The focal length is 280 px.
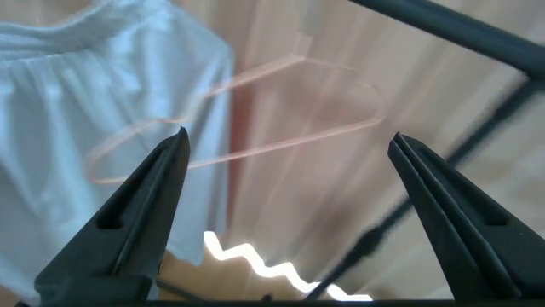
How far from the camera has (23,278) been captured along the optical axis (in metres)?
0.491

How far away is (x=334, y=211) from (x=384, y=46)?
56.0 cm

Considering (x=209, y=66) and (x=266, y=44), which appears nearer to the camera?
(x=209, y=66)

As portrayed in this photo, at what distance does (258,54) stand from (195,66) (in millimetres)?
236

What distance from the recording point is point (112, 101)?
15.40 inches

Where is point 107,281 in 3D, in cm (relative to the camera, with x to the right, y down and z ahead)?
(-4.3, 3.3, 7.0)

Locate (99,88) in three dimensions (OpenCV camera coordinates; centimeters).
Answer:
(-23.4, -9.0, 36.9)

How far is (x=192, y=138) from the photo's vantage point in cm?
54.3

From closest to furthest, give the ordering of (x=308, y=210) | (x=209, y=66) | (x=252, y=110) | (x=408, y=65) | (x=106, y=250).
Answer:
(x=106, y=250), (x=209, y=66), (x=408, y=65), (x=252, y=110), (x=308, y=210)

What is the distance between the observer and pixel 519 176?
0.667 meters

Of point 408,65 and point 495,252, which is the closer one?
point 495,252

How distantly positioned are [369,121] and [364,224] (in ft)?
1.375

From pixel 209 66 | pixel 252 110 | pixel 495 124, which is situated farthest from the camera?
pixel 252 110

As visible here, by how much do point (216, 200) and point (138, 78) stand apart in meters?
0.429

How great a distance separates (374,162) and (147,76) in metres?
0.604

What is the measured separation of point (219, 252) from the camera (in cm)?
116.0

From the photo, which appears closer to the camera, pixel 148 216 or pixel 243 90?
pixel 148 216

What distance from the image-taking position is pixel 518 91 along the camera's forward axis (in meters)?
0.263

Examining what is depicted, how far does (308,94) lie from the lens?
2.218 feet

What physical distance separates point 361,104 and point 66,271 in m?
0.660

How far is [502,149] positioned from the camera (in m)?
0.641

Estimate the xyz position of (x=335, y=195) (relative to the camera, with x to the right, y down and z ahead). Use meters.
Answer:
(0.205, 0.132, 0.888)

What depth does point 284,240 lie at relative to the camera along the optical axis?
1138mm
